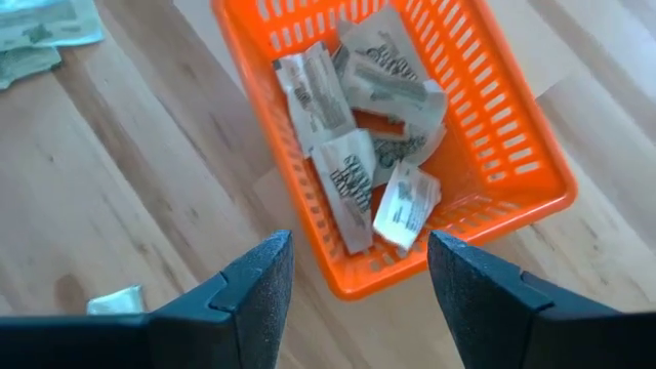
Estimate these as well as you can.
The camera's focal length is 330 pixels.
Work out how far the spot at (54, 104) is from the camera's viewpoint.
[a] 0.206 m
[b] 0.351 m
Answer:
a
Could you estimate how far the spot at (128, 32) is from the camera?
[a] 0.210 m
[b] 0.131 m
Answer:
a
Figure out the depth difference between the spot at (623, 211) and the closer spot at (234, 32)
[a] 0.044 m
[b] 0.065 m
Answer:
a
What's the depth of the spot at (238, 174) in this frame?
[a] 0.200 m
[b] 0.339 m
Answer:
a
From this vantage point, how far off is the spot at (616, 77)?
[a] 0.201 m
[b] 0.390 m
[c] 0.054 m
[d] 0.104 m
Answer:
a
